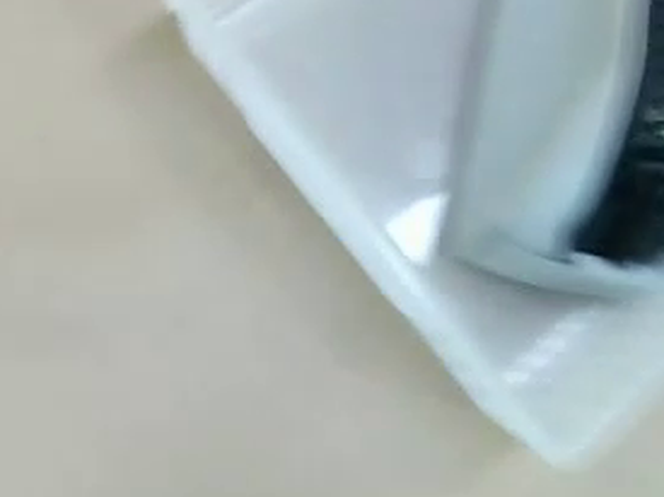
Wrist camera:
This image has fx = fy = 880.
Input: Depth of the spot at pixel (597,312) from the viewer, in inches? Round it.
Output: 13 in
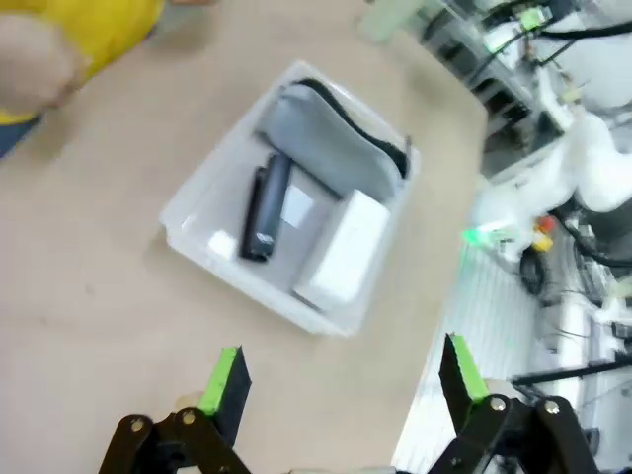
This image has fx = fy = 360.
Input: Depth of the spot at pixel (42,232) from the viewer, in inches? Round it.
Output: 11 in
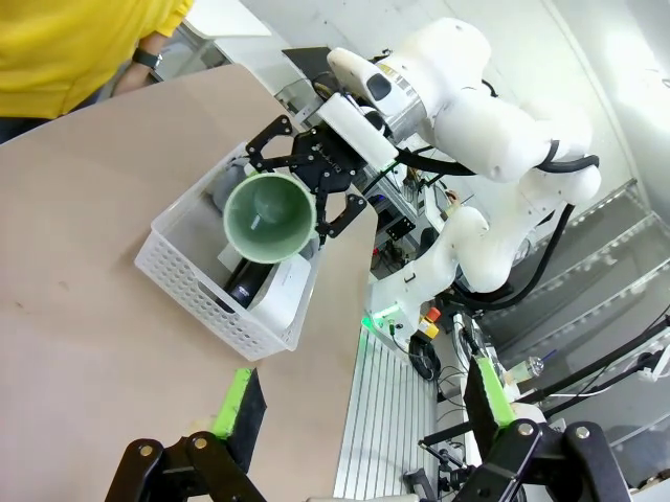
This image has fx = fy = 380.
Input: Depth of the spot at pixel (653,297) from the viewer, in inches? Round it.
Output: 74 in
